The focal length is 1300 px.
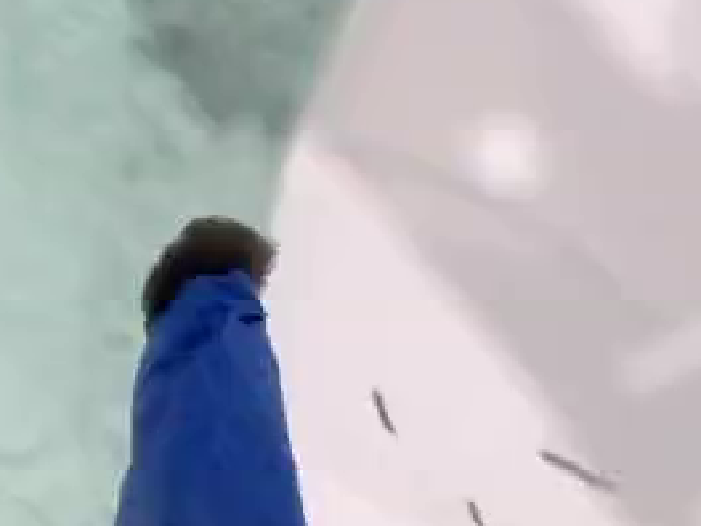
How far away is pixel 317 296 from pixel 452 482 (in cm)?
5.4

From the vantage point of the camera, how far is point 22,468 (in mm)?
353

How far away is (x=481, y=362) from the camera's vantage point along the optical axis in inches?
11.67

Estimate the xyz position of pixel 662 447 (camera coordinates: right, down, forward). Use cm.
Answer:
(6.5, 3.9, 28.7)

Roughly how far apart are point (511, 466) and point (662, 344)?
1.75 inches

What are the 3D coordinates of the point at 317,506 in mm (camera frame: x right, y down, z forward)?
(-8, 61, 324)

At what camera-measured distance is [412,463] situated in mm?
310

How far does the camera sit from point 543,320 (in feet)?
0.946

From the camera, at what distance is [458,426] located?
303mm

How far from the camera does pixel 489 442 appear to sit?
11.86 inches

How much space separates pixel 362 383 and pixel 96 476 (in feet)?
0.276

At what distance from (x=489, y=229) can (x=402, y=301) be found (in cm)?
2.7

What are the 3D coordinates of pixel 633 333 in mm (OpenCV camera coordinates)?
(57, 15, 282)

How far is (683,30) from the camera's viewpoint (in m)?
0.261

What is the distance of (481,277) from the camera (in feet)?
0.953

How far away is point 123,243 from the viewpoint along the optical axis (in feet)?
1.039
